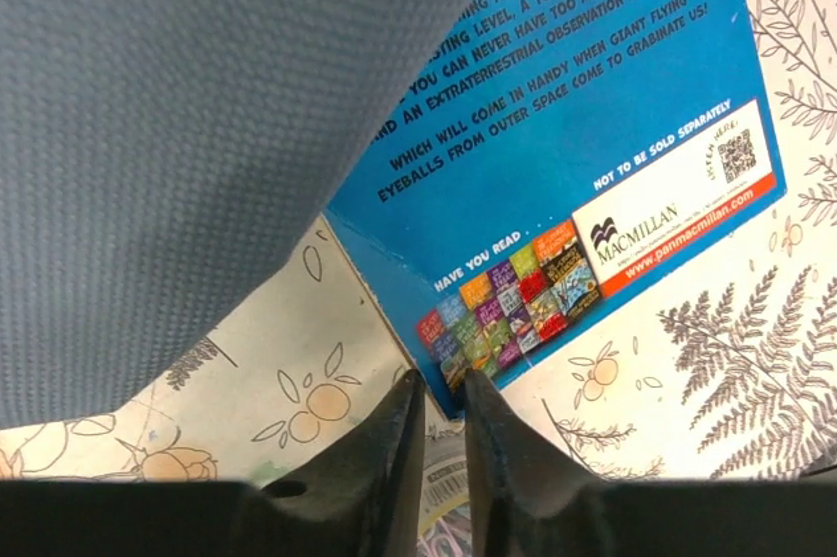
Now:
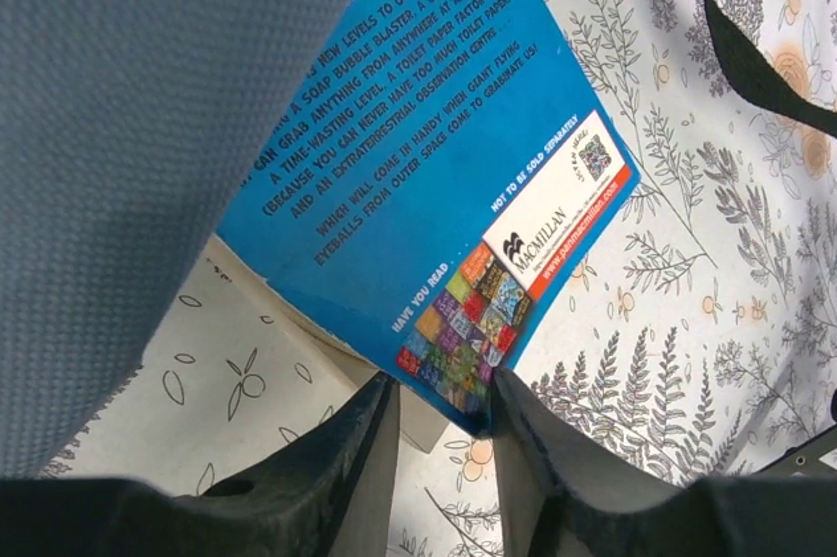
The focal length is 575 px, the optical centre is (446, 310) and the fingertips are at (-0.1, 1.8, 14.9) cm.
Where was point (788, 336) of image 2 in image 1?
out of view
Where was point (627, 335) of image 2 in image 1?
[786, 272]
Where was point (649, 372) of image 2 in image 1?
[802, 316]
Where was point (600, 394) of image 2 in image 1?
[742, 332]
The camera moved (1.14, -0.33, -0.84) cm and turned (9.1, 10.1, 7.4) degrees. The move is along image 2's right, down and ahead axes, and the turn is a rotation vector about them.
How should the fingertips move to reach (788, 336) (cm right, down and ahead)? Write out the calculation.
Same point in image 1: out of view, so can't triangulate
Estimated depth ≈ 31.1 cm
Right of the camera ≈ 18.7 cm
Down from the camera ≈ 1.4 cm
Offset = (right, down, depth) - fingertips = (18.7, 1.4, 31.1) - (-0.1, 1.8, 14.9) = (18.8, -0.4, 16.2) cm
Between the fingers? no
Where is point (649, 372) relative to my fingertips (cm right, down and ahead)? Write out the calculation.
Same point in image 1: (802, 316)
Lens distortion: small, but there's too little parallax to triangulate reliably
Estimated depth ≈ 25.3 cm
Right of the camera = (x - centre x) · depth / focal length = (649 - 446) · 25.3 / 575 = 8.9 cm
Down from the camera = (y - centre y) · depth / focal length = (372 - 310) · 25.3 / 575 = 2.7 cm
Offset = (right, down, depth) - fingertips = (8.9, 2.7, 25.3) - (-0.1, 1.8, 14.9) = (9.0, 0.9, 10.4) cm
Between the fingers? no
